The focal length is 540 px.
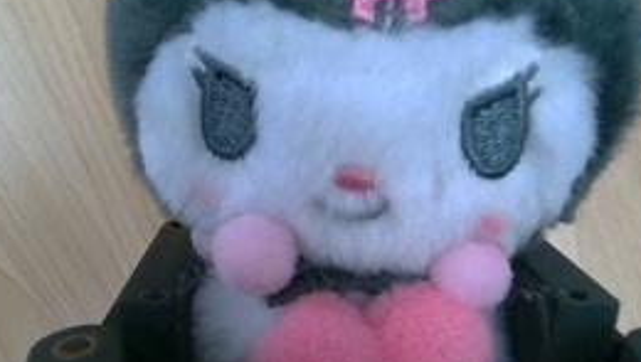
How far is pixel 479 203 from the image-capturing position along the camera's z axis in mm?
72

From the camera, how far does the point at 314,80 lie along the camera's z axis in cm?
6.7

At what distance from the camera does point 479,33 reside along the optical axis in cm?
6.6

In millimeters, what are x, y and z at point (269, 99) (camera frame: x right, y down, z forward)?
(-6, -10, 68)

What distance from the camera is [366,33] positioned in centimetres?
6.6

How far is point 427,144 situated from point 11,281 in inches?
8.00

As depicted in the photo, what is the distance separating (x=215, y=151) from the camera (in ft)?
0.230

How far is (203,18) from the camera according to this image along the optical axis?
0.066 m

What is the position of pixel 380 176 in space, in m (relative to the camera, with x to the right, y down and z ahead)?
(0.008, -0.001, 0.070)

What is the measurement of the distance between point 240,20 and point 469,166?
3.4 cm

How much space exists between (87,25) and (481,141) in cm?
18.5

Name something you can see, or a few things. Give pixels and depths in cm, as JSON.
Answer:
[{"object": "small plush toy", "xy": [363, 171], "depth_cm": 6.9}]

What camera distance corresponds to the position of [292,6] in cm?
6.5

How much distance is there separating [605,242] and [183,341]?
205mm

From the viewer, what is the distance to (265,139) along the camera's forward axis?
0.226 feet

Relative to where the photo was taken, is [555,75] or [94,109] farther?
[94,109]

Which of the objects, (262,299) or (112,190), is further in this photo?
(112,190)

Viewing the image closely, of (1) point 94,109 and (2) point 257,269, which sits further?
(1) point 94,109
